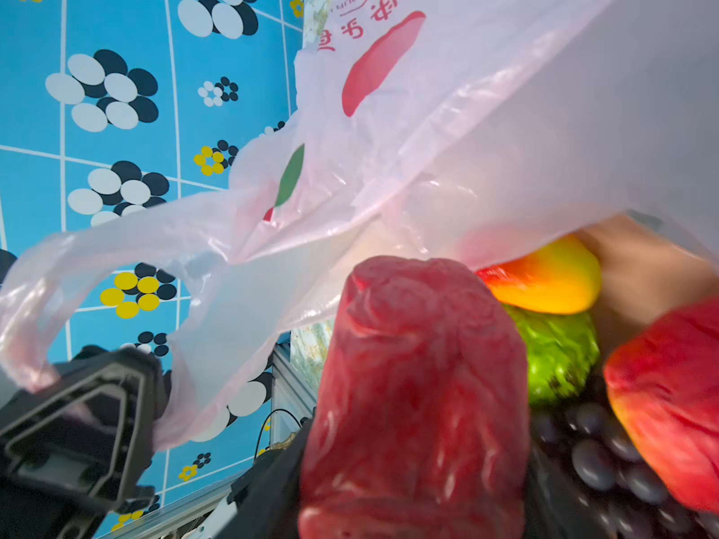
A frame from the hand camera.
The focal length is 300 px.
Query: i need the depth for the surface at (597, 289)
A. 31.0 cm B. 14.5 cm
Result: B
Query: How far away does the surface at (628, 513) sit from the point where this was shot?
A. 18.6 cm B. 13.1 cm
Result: B
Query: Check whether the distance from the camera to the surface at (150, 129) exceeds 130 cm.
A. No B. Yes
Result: A
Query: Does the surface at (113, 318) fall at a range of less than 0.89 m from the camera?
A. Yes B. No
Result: A
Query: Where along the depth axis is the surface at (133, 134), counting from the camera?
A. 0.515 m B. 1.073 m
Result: A
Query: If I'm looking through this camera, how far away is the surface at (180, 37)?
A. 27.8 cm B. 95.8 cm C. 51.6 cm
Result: C
